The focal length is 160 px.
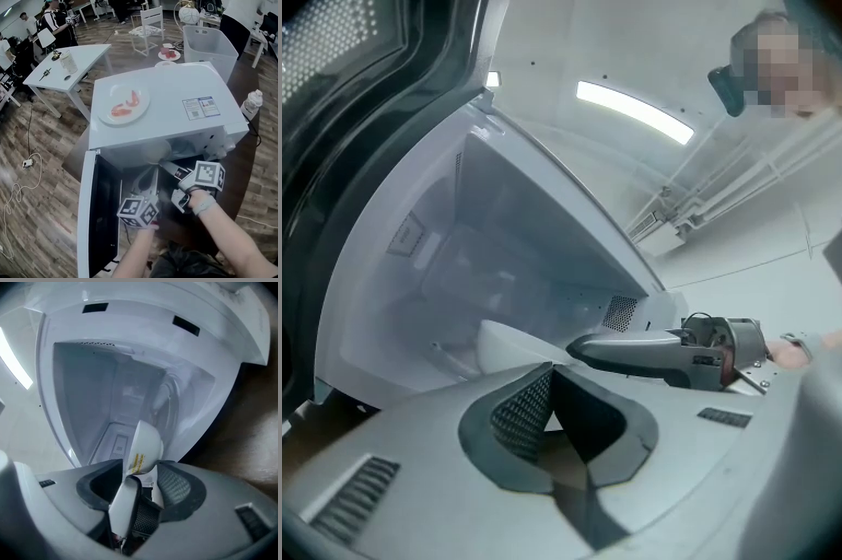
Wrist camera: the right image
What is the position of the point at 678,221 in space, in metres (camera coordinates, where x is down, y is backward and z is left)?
(-0.895, -2.165, -1.786)

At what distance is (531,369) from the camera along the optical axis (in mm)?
92

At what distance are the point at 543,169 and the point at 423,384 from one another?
194 mm

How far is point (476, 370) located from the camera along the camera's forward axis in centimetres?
14.2

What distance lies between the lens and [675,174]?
1.989 m

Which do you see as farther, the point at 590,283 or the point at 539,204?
the point at 590,283

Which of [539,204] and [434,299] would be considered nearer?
[539,204]

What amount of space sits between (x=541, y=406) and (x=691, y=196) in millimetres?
3020

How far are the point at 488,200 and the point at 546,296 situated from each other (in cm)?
29.0

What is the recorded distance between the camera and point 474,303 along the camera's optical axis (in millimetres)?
337

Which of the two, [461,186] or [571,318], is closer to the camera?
[461,186]

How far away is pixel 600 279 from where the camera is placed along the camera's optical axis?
256mm

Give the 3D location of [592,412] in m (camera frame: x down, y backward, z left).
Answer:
(0.063, -0.066, -0.015)

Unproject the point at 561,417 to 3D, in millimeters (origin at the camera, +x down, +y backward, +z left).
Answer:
(88, -88, 0)

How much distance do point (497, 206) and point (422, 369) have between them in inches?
7.37

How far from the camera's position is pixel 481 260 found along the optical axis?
0.337m

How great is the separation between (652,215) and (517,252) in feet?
9.317

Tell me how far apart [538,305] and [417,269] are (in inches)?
11.08

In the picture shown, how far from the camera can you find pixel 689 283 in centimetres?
220.4

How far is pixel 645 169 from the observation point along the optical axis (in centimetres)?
216.6

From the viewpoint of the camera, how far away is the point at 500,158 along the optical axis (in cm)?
10.1

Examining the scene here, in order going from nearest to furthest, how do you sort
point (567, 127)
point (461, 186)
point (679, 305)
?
point (461, 186) → point (679, 305) → point (567, 127)

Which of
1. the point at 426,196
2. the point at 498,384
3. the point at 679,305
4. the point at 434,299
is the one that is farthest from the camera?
the point at 434,299
